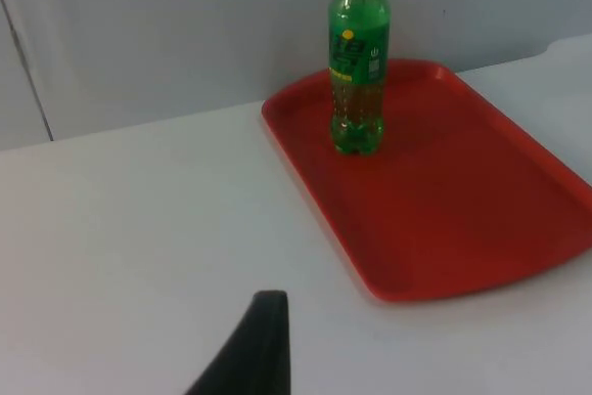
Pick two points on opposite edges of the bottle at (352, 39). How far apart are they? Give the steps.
Real size ≈ 5.6 cm
Edges: (329, 39), (388, 39)
Size in pixels = 388 - 329 = 59 px
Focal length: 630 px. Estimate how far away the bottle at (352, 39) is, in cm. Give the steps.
Depth = focal length × real size / size in pixels = 630 × 5.6 / 59 = 59.8 cm
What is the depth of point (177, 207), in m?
0.63
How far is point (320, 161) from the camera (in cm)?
68.1
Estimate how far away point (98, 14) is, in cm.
64.6
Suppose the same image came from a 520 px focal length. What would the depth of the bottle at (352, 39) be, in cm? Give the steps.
Depth = focal length × real size / size in pixels = 520 × 5.6 / 59 = 49.4 cm
